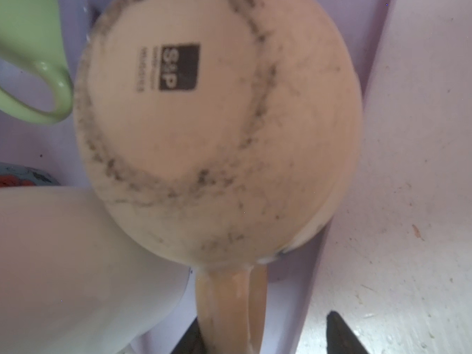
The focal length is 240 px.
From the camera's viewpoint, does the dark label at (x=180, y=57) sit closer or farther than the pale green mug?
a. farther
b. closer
b
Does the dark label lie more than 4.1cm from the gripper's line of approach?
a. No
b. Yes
b
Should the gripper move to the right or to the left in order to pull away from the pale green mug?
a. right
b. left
a
